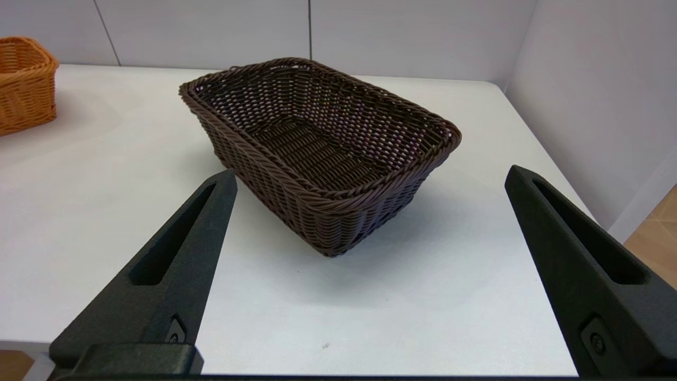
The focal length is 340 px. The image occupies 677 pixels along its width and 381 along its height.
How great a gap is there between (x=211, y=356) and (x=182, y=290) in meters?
0.203

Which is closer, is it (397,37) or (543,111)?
(543,111)

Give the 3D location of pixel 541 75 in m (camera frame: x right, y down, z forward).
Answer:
(0.328, -0.191, 0.549)

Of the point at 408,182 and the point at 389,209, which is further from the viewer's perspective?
the point at 389,209

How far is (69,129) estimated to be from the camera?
19.72 inches

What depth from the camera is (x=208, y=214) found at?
3.77 inches

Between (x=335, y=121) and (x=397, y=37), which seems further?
(x=397, y=37)

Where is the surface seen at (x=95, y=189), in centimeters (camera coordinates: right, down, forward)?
(-28.3, -0.4, 39.5)

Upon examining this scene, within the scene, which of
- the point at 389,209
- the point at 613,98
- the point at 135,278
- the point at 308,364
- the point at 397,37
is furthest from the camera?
the point at 397,37

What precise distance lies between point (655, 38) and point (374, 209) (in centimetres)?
33.8

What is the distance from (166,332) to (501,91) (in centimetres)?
68.7

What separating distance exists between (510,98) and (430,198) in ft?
1.298

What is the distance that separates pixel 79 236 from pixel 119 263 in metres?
0.065

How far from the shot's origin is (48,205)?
374 mm

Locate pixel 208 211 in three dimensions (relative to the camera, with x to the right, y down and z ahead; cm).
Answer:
(-3.7, 0.5, 9.6)

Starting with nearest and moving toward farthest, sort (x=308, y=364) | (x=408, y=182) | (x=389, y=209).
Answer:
(x=308, y=364) < (x=408, y=182) < (x=389, y=209)

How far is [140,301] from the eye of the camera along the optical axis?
0.070 metres

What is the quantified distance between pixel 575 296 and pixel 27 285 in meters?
0.392

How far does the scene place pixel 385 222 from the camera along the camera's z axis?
0.355m

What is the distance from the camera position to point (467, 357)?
0.825ft

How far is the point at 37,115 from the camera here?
0.494 metres

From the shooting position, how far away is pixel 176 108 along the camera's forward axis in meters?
0.559

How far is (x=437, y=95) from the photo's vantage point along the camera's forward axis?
613 millimetres
